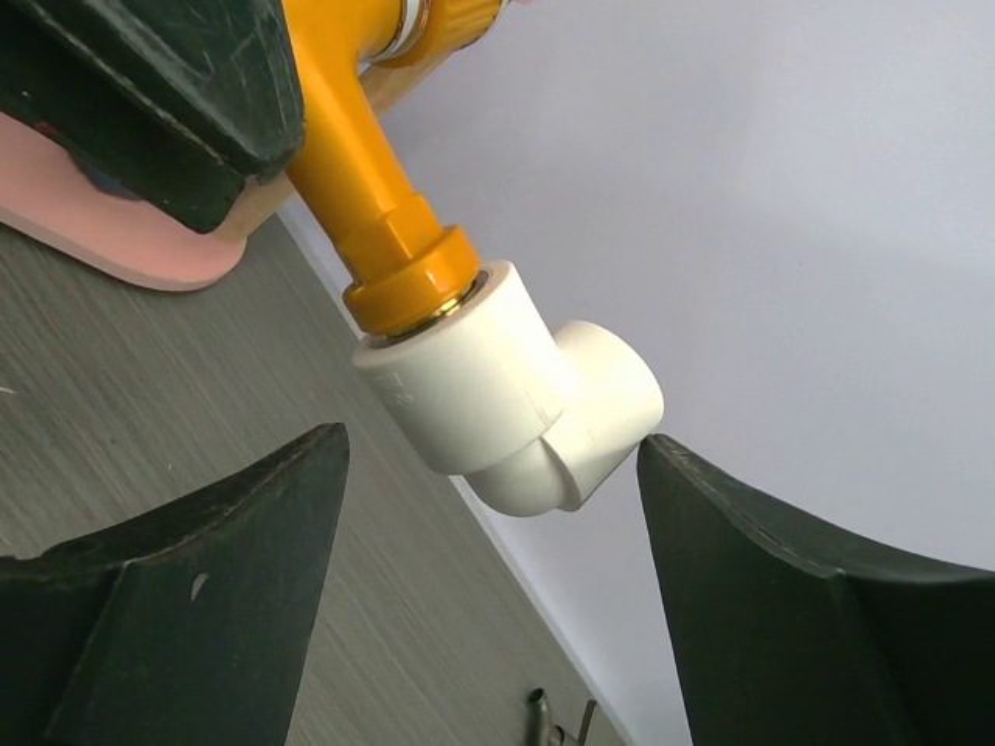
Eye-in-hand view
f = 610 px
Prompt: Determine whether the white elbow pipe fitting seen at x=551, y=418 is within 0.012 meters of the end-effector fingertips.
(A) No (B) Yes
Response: A

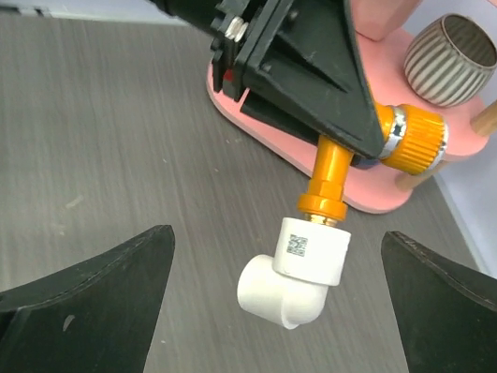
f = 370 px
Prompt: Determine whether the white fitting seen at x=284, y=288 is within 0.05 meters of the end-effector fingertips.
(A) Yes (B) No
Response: A

